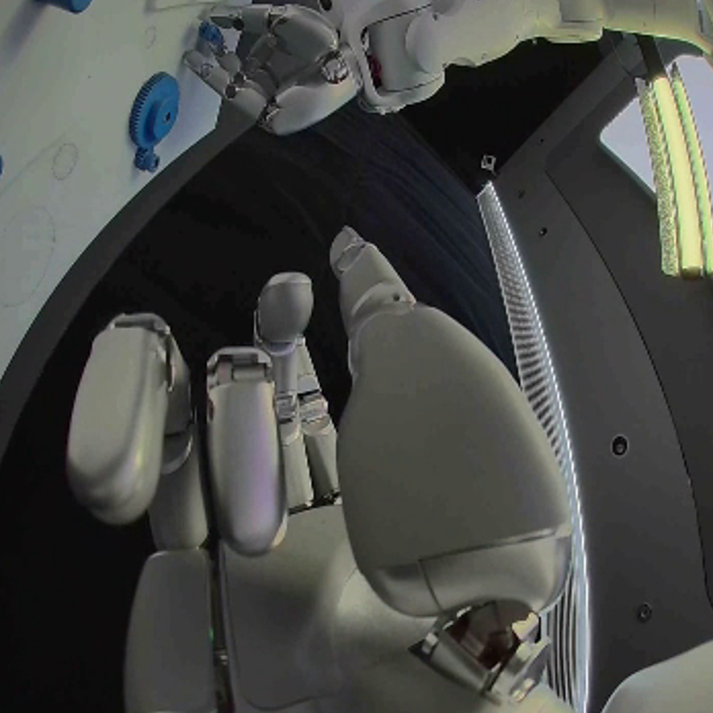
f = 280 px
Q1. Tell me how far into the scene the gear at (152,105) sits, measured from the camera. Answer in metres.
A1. I'd say 0.17 metres.

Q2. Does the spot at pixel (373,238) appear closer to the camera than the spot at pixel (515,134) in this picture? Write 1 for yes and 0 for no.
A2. 1

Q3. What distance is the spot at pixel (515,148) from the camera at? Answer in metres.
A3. Approximately 2.40 metres.

